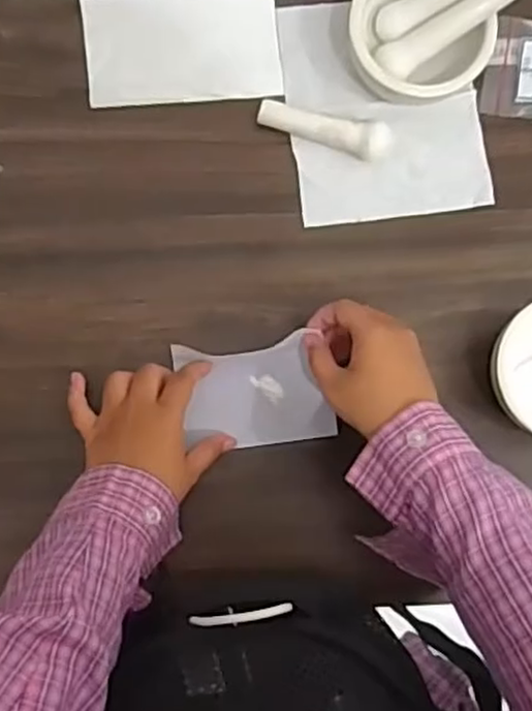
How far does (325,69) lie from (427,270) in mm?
165

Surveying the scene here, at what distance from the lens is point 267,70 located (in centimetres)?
53.1

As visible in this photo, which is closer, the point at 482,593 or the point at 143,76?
the point at 482,593

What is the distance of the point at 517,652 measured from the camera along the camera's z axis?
1.127 ft

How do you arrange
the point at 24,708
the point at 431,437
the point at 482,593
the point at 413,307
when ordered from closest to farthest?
1. the point at 24,708
2. the point at 482,593
3. the point at 431,437
4. the point at 413,307

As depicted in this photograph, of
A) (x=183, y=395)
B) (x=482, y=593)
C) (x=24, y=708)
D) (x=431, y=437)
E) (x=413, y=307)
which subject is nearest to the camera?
(x=24, y=708)

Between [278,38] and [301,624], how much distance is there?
0.41 m

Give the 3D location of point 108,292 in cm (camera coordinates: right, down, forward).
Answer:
(-11.3, -4.5, 50.5)

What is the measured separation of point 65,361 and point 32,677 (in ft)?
0.76

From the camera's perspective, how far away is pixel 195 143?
51.4cm

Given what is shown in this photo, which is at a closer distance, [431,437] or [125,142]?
[431,437]

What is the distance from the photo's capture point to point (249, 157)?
1.704 feet

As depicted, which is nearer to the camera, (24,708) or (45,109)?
(24,708)

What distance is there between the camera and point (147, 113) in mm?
518

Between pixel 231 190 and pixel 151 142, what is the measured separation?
0.07 meters

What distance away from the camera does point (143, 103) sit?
521 mm

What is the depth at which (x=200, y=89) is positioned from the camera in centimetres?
52.7

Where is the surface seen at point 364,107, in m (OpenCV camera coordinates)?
(0.070, -0.178, 0.526)

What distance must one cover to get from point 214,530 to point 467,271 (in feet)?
0.87

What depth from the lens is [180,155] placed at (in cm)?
51.1

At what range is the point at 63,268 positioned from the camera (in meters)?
0.51

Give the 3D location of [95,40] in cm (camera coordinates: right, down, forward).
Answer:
(-12.4, -22.8, 51.9)

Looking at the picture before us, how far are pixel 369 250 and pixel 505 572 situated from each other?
0.25m
